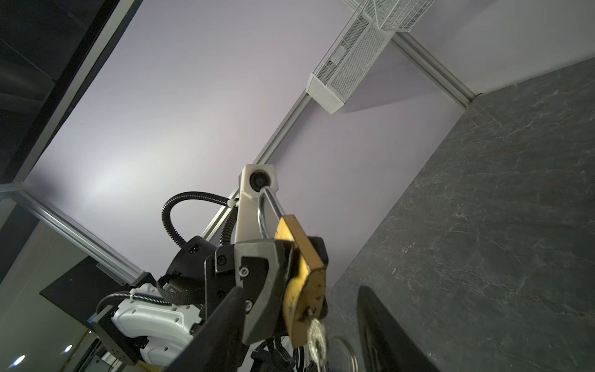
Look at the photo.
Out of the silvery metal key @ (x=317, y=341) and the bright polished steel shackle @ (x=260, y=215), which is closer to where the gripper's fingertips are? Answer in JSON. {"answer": "silvery metal key"}
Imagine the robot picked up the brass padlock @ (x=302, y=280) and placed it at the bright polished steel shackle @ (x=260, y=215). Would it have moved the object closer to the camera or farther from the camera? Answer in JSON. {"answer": "farther"}
